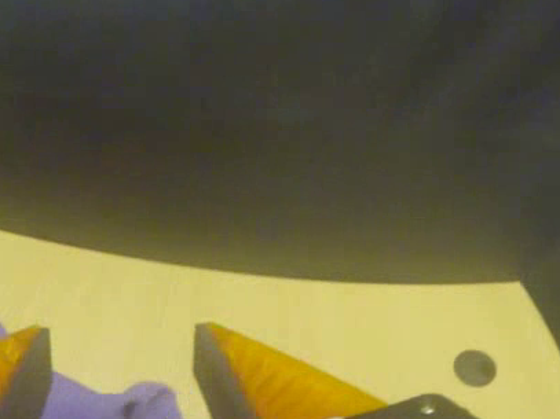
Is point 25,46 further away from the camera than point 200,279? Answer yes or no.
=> no
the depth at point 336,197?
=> 38.5 centimeters
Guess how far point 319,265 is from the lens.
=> 43.7 centimeters
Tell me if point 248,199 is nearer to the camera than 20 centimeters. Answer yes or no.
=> no
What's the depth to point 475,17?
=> 29.4 centimeters
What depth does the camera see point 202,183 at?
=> 36.8 centimeters
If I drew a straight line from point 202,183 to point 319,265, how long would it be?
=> 15.5 centimeters
